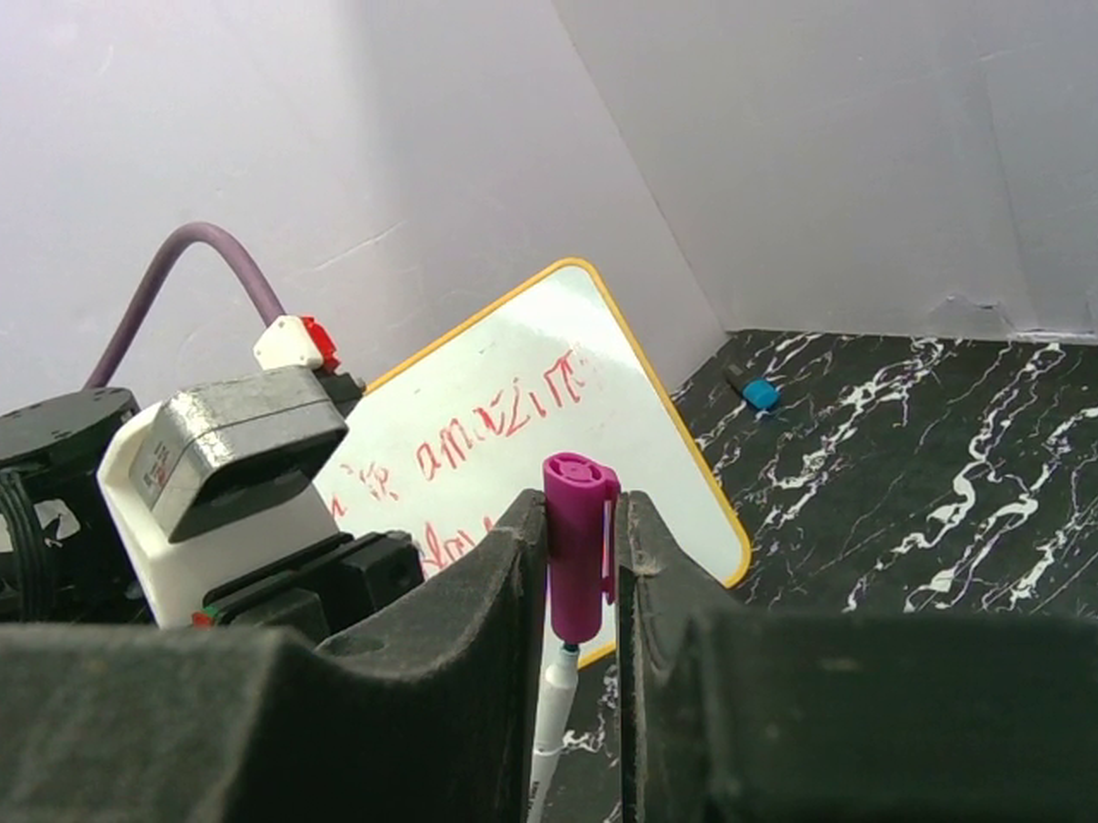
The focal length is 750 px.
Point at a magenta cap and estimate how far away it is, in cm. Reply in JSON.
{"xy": [580, 484], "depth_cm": 13.7}
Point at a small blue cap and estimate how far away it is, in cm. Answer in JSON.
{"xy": [762, 395], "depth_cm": 74.0}
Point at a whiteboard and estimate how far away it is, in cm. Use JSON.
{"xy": [530, 386], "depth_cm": 57.0}
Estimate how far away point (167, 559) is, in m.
0.19
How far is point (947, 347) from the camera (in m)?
0.67
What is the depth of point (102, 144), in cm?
58.0
